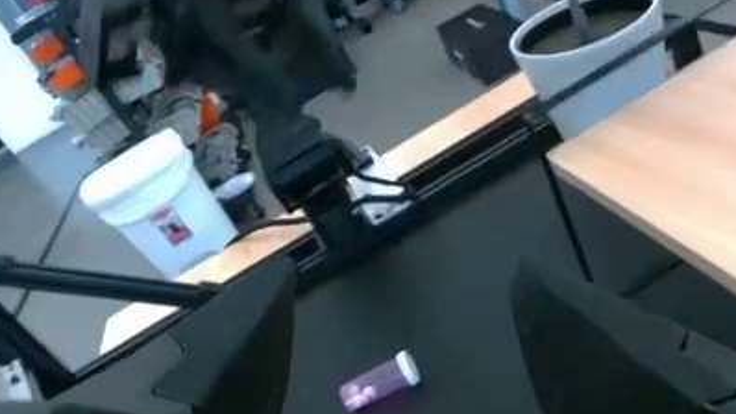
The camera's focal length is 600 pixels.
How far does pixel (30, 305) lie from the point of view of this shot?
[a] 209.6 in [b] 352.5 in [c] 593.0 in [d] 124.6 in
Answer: d
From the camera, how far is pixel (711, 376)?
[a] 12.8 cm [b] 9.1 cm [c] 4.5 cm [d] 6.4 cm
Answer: d
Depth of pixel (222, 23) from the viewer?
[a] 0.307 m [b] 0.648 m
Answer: a
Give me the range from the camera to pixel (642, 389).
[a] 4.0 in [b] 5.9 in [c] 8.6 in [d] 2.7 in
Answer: d
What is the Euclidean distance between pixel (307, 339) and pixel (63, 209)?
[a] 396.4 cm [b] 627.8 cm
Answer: a
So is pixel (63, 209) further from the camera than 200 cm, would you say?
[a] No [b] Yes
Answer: b
